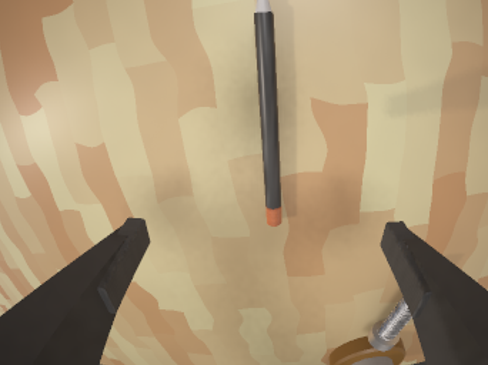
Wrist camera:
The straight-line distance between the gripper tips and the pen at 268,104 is 7.5 centimetres.
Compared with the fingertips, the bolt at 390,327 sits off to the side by 11.3 centimetres to the right.
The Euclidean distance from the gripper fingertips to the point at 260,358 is 27.6 centimetres.
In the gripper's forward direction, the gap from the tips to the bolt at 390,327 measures 6.2 centimetres.
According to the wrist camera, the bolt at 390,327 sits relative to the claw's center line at 16.4 centimetres down.
